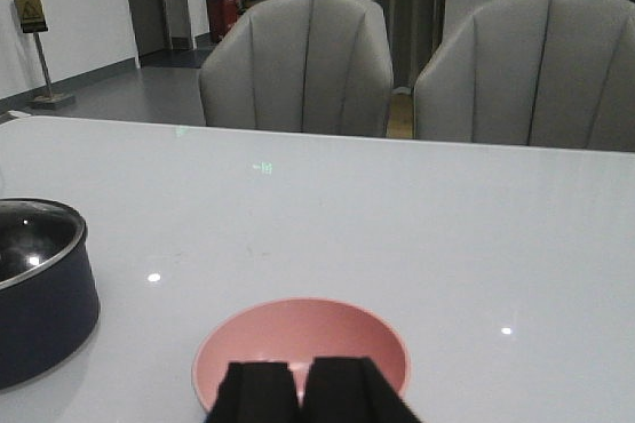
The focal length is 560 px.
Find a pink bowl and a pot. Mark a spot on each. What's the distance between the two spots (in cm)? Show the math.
Pink bowl: pixel (292, 330), depth ≈ 41.2 cm
Pot: pixel (12, 304), depth ≈ 39.0 cm
Difference across the image ≈ 19.4 cm
Depth difference = 41.2 - 39.0 = 2.2 cm
Distance = √(difference across the image² + depth difference²) = √(19.4² + 2.2²) = 19.5 cm
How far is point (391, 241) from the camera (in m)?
0.598
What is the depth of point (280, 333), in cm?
41.3
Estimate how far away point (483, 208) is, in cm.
65.7
